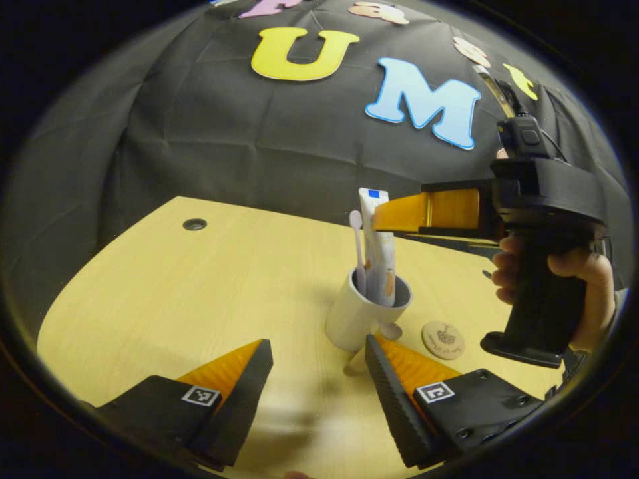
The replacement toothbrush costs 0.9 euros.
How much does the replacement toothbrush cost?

The replacement toothbrush costs 0.9 euros.

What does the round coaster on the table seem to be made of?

Wood or cork

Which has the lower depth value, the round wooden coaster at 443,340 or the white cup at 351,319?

The white cup.

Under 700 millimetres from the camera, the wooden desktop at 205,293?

Yes.

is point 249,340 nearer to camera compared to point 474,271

Yes.

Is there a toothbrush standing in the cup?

Yes, there is

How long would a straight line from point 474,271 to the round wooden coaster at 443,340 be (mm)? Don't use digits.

Four hundred eight millimetres.

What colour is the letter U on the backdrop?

Yellow

